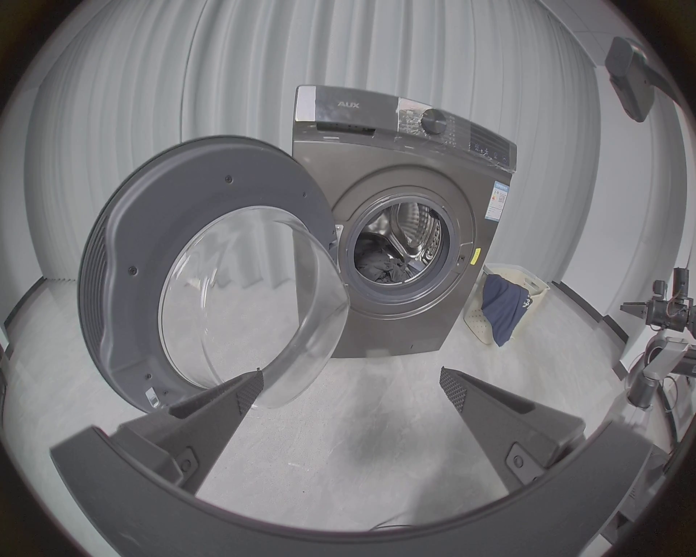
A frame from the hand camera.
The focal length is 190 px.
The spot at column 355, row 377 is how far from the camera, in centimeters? It's 66.3 centimeters away.
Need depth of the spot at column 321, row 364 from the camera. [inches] The camera is 12.8 inches from the spot at column 321, row 364.
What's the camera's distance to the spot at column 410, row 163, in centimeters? That's 37.4 centimeters.
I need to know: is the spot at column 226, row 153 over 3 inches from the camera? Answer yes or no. yes
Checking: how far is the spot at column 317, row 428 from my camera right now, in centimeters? I'd estimate 48.7 centimeters.
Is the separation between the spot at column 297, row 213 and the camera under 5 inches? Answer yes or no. no
